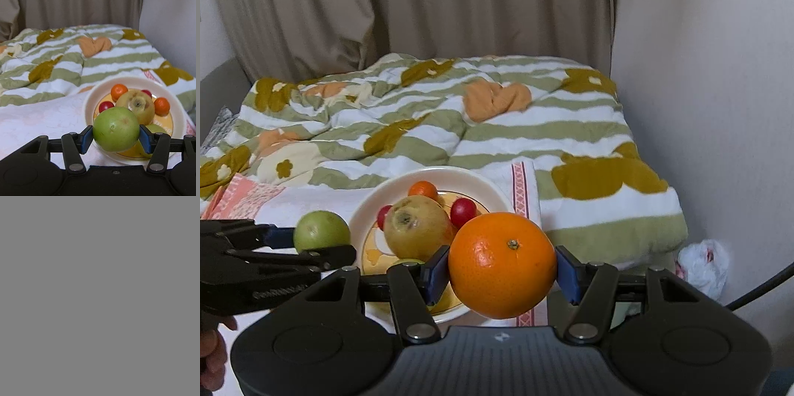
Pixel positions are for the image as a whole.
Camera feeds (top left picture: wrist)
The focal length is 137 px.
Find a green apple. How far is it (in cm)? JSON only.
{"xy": [116, 131], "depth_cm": 12.0}
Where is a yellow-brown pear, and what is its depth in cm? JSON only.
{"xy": [137, 107], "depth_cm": 21.8}
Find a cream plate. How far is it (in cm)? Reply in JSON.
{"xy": [176, 104], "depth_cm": 27.0}
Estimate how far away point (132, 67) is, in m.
0.67
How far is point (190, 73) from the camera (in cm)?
79.0
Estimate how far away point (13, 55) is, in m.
0.70
